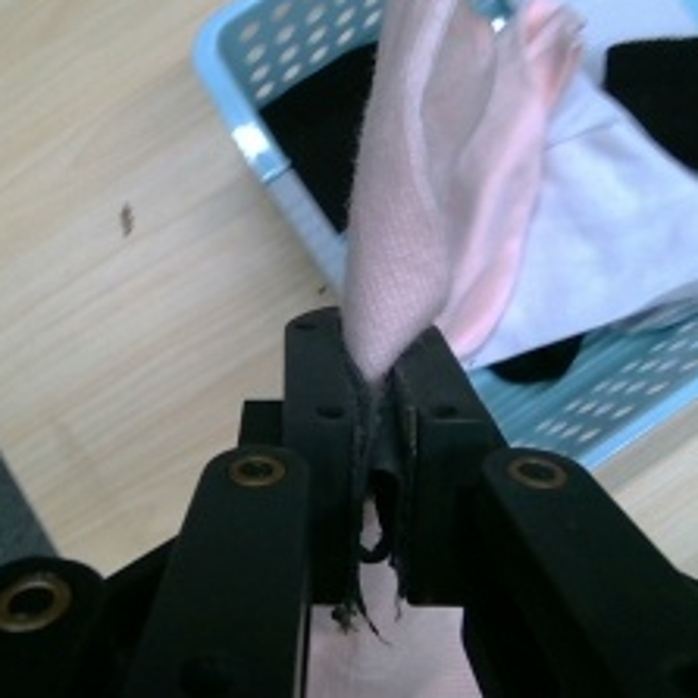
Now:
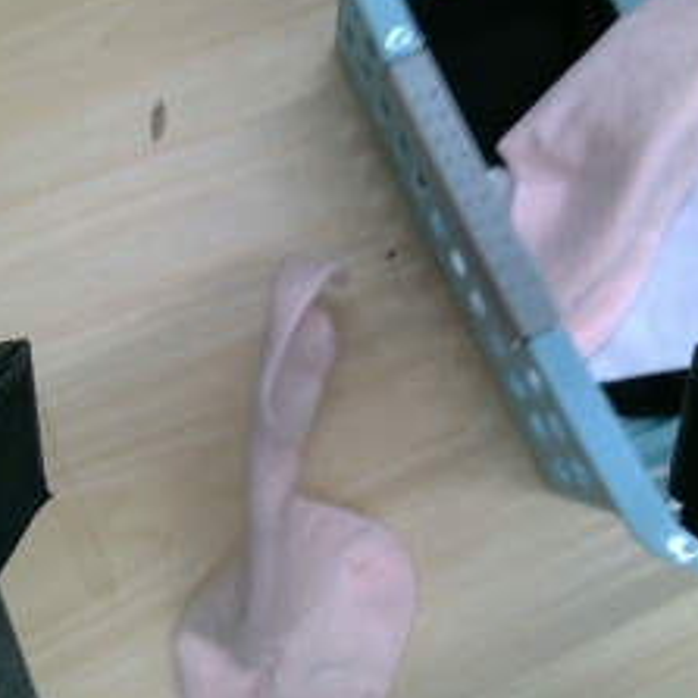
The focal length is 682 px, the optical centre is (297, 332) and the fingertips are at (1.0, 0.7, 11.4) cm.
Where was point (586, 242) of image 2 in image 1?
[453, 264]
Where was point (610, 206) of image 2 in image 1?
[466, 234]
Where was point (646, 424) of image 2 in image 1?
[539, 386]
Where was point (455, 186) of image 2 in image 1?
[317, 251]
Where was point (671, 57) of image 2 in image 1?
[493, 112]
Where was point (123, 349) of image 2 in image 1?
[133, 400]
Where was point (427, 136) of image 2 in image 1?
[291, 217]
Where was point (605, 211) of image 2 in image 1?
[463, 237]
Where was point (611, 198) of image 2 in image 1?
[466, 227]
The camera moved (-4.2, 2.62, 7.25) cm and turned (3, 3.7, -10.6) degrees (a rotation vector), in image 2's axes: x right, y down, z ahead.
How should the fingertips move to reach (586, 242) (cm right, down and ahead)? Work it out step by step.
Match in image 1: (453, 264)
Lens distortion: small
With the camera's turn undone = (453, 264) rotated by (-3, -3.7, 10.6) degrees = (414, 326)
Disparity in x = 414 − 586 = -172 px
Pixels from centre = 414 − 297 = 117 px
Depth = (focal length × move right − pixels from centre × move ahead) ÷ disparity = (682 × (-4.2) − 117 × 7.25) ÷ (-172) = (-2864.4 − 848.25) ÷ (-172) = -3712.65 ÷ (-172) = 21.6 cm
Right of the camera = (x − centre x) × depth ÷ focal length = (586 − 297) × 21.6 ÷ 682 = 9.2 cm
Down from the camera = (y − centre y) × depth ÷ focal length = (242 − 332) × 21.6 ÷ 682 = -2.9 cm
Offset = (right, down, depth) − fingertips = (9.2, -2.9, 21.6) − (1.0, 0.7, 11.4) = (8.2, -3.6, 10.2) cm
Would the fingertips close on that exact spot? no
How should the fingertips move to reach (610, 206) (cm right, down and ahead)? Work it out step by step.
Match in image 1: (466, 234)
Lens distortion: small
With the camera's turn undone = (466, 234) rotated by (-3, -3.7, 10.6) degrees = (431, 299)
Disparity in x = 431 − 610 = -179 px
Pixels from centre = 431 − 297 = 134 px
Depth = (focal length × move right − pixels from centre × move ahead) ÷ disparity = (682 × (-4.2) − 134 × 7.25) ÷ (-179) = (-2864.4 − 971.5) ÷ (-179) = -3835.9 ÷ (-179) = 21.4 cm
Right of the camera = (x − centre x) × depth ÷ focal length = (610 − 297) × 21.4 ÷ 682 = 9.8 cm
Down from the camera = (y − centre y) × depth ÷ focal length = (206 − 332) × 21.4 ÷ 682 = -4.0 cm
Offset = (right, down, depth) − fingertips = (9.8, -4.0, 21.4) − (1.0, 0.7, 11.4) = (8.8, -4.7, 10.0) cm
Would the fingertips close on that exact spot? no
